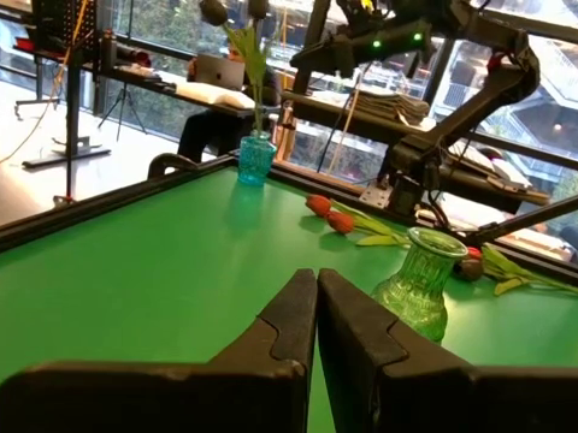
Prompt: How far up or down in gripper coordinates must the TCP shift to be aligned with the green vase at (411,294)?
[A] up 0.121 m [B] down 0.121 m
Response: [B] down 0.121 m

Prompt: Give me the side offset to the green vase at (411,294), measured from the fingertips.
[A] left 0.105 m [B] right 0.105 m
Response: [B] right 0.105 m

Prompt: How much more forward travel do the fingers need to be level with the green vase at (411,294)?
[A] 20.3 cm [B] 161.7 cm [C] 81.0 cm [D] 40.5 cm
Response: [A] 20.3 cm

